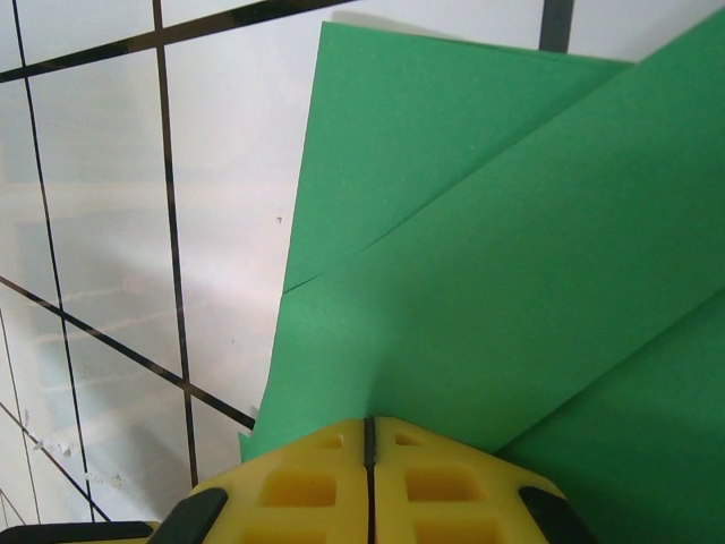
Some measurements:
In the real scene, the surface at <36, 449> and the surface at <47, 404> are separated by 55 millimetres, point to point.
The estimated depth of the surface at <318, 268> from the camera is 95 millimetres.
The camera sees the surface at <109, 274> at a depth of 160 millimetres.
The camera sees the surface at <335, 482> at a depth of 67 millimetres.
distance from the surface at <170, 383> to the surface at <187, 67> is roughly 97 millimetres
